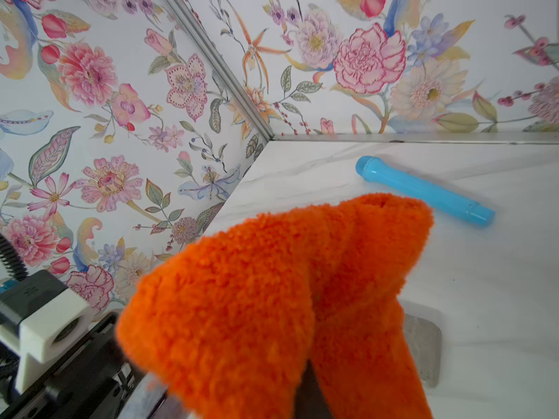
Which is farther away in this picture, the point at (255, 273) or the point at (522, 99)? the point at (522, 99)
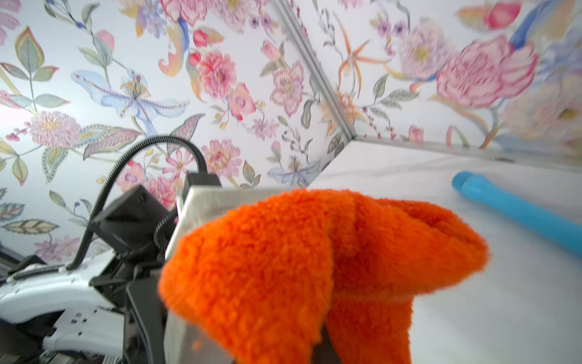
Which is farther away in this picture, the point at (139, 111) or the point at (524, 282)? the point at (139, 111)
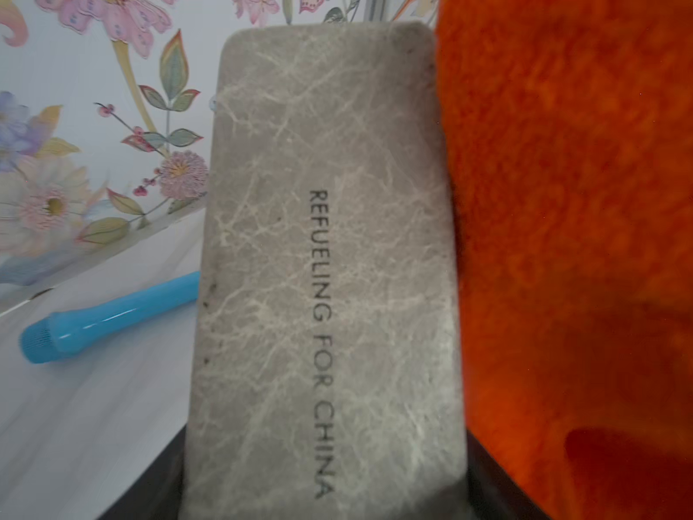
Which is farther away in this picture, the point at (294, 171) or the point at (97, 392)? the point at (97, 392)
